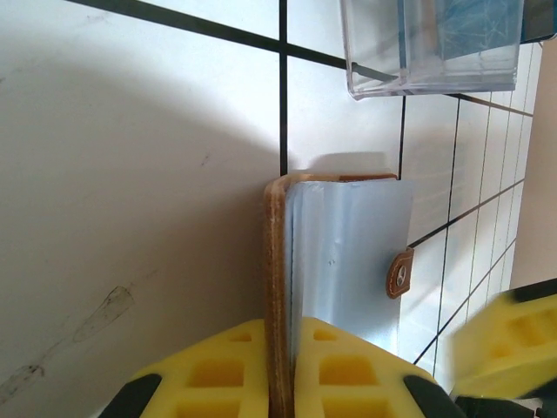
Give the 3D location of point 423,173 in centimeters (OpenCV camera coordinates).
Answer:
(9.6, -2.4, 22.4)

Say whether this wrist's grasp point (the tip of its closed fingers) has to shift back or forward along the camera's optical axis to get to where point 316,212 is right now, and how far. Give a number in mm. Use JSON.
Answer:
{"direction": "forward", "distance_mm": 48}

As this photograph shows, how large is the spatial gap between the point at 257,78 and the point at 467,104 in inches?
9.33

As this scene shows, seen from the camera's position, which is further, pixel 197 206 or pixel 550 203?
pixel 550 203

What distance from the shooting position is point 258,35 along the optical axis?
107 mm

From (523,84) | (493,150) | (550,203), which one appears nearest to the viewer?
(493,150)

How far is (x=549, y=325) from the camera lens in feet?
0.404

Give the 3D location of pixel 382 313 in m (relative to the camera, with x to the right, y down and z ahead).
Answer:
(0.057, 0.055, 0.184)

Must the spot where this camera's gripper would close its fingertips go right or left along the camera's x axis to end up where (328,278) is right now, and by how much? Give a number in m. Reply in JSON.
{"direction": "right", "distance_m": 0.021}

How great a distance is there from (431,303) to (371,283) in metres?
0.131

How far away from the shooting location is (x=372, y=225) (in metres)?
0.171

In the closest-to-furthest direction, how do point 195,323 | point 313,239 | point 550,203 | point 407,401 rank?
point 407,401, point 195,323, point 313,239, point 550,203

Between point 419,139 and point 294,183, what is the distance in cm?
12.4

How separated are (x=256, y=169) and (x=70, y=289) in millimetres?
63

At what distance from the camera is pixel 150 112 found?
85mm

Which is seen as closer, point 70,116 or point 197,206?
point 70,116

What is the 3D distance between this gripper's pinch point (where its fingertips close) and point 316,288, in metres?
0.053

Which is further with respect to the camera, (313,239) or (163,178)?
(313,239)

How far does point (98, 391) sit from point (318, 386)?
0.058 meters

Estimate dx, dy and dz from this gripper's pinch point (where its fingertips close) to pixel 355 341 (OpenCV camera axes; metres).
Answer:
(0.016, -0.005, -0.017)

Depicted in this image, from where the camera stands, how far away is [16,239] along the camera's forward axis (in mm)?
68

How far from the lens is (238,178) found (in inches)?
4.27

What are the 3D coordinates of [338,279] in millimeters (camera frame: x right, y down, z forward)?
(28, 31, 156)

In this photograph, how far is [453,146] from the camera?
0.264m

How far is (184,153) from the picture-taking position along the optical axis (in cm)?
9.3

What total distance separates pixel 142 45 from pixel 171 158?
2.8cm

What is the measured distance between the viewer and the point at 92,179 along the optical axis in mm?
77
